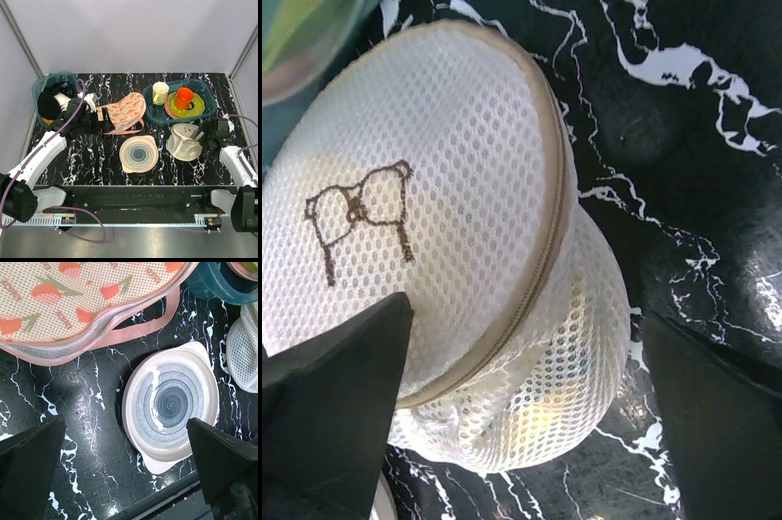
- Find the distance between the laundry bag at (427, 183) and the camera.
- Roughly 15.1 cm
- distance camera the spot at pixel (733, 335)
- Roughly 18.5 cm
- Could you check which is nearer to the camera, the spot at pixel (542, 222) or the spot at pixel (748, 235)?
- The spot at pixel (542, 222)
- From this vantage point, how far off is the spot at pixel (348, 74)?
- Roughly 18.0 cm
